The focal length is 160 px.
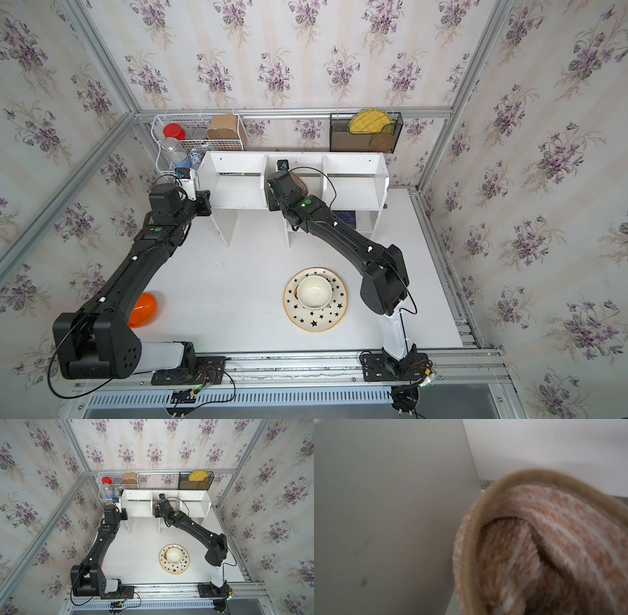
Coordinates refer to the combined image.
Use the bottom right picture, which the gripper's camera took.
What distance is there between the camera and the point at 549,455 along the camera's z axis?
0.297 ft

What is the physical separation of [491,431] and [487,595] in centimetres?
8.1

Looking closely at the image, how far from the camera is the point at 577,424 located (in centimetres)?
7.3

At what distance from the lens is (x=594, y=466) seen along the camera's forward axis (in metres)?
0.083

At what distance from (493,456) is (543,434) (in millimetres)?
34

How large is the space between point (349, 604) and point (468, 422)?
9.2cm

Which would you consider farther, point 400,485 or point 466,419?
point 466,419

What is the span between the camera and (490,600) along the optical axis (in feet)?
0.205

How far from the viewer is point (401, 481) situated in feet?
0.203

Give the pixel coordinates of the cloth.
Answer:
(564,565)

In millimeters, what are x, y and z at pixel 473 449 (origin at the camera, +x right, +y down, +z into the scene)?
(3, -42, 109)

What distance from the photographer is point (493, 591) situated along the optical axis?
63mm

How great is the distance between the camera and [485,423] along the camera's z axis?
3.60 inches

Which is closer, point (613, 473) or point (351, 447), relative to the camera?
point (351, 447)

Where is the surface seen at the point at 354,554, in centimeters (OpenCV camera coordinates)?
(-3.4, 1.0, 5.5)

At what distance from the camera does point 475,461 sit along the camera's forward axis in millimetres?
116
